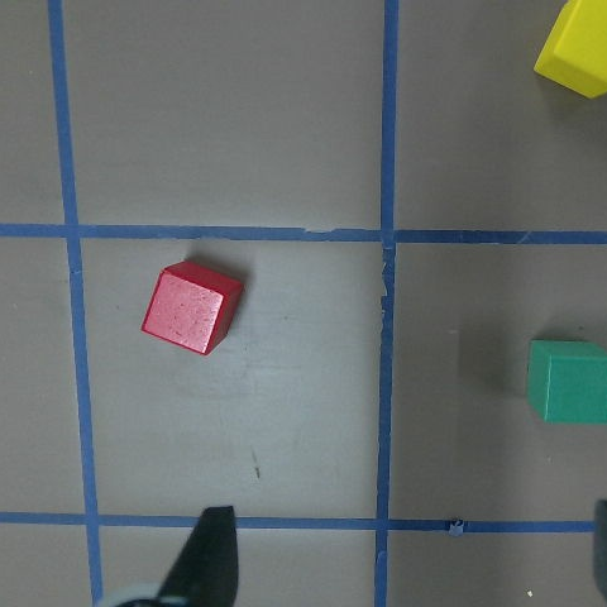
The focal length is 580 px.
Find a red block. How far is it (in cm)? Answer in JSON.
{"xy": [194, 300], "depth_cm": 40.9}
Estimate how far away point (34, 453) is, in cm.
47.8
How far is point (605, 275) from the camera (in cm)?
45.0
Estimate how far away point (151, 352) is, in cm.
46.2
